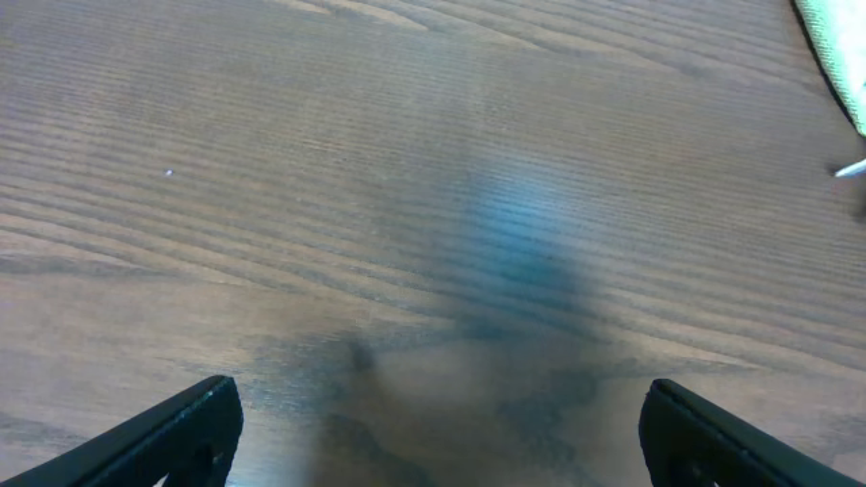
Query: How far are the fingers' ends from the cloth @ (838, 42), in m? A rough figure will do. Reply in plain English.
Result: Measured at the fingertips, my distance to the cloth @ (838, 42) is 0.37 metres.
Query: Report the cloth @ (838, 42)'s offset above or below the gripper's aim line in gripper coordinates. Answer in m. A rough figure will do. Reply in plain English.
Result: The up/down move of the end effector in its own frame that lines it up with the cloth @ (838, 42) is 0.07 metres up.
